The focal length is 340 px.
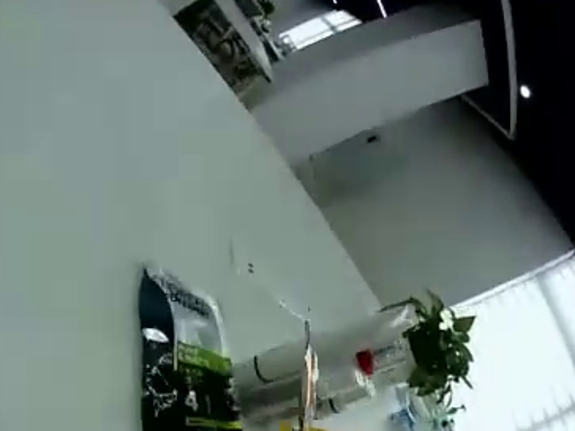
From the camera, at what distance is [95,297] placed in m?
0.20

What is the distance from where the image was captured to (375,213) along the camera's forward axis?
304.5cm

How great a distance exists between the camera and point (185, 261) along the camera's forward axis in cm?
32.7

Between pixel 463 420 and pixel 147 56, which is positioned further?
pixel 463 420

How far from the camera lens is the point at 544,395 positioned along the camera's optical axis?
162.2 centimetres

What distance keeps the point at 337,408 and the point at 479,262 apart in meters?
2.60

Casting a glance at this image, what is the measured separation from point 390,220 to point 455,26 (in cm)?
184.3

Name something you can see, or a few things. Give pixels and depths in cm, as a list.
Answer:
- red cap [364, 362]: 29.1 cm
- potted plant [438, 346]: 93.5 cm

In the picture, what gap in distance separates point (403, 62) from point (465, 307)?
6.530 feet

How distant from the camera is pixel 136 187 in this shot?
30.5 cm

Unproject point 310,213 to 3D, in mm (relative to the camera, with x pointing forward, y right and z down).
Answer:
(1089, 74, -5)

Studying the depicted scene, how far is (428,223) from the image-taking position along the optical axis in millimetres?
2766

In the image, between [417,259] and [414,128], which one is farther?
[414,128]

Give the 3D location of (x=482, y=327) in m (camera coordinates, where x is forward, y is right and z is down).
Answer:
(2.136, 1.502, 0.798)

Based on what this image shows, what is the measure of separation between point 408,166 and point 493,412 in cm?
237.4

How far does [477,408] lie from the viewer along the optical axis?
1815 millimetres

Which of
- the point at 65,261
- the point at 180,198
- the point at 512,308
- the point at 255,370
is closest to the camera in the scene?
the point at 65,261

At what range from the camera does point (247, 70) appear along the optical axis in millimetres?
3336
